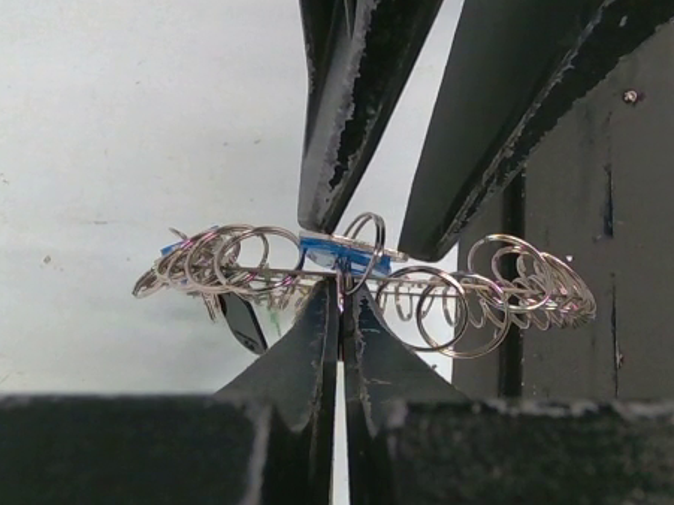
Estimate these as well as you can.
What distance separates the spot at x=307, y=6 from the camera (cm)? Depth: 11.5 cm.
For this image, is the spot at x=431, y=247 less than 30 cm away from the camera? Yes
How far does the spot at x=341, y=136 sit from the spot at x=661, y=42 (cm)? Straight line: 41.8 cm.
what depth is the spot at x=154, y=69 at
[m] 0.389 m.
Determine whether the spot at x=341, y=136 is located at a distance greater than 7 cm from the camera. Yes
